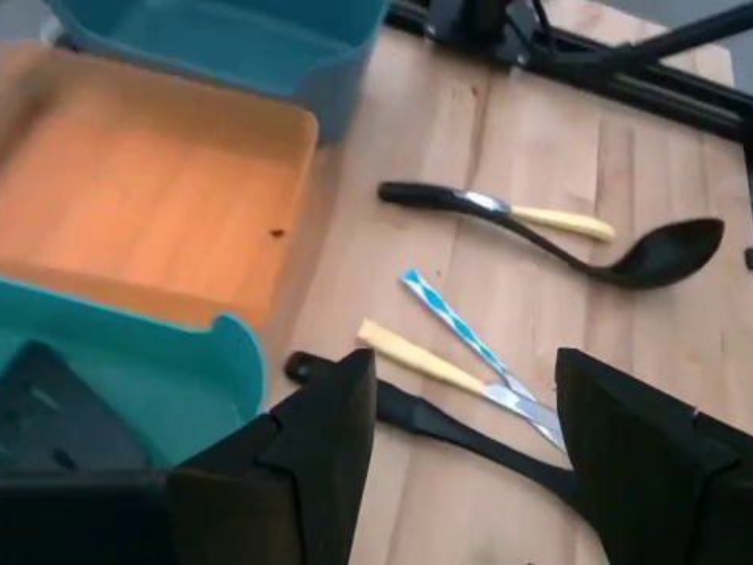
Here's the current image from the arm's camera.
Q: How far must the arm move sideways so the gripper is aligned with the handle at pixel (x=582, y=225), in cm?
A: right by 15.0
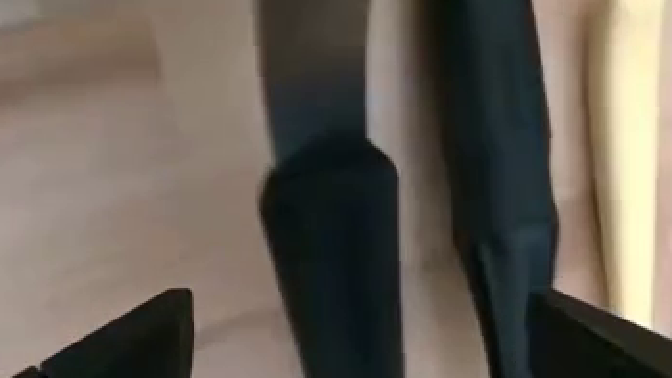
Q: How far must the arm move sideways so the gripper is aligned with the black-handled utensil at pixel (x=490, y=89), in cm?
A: right by 3.7
